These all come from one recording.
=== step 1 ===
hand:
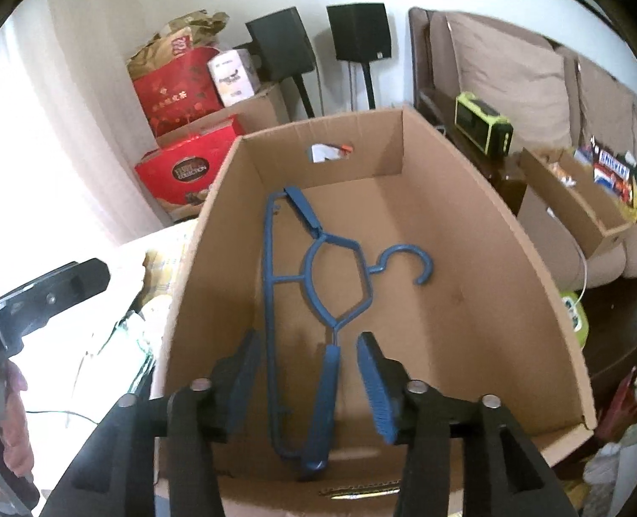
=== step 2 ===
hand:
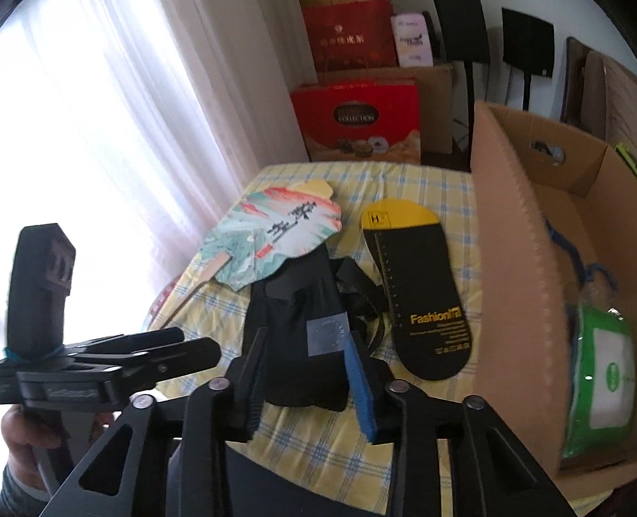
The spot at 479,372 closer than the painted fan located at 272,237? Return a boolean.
true
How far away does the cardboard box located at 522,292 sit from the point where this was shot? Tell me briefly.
About 11.4 cm from the camera.
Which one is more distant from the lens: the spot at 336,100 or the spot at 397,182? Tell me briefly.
Probably the spot at 336,100.
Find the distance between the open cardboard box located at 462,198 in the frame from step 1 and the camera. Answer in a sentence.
The depth is 20.6 cm.
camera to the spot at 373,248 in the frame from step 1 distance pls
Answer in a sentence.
It's about 29.0 cm away.
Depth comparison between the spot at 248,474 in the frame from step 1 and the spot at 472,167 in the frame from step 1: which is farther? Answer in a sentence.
That's the spot at 472,167 in the frame from step 1.
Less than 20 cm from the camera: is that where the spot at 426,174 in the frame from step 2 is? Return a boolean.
false
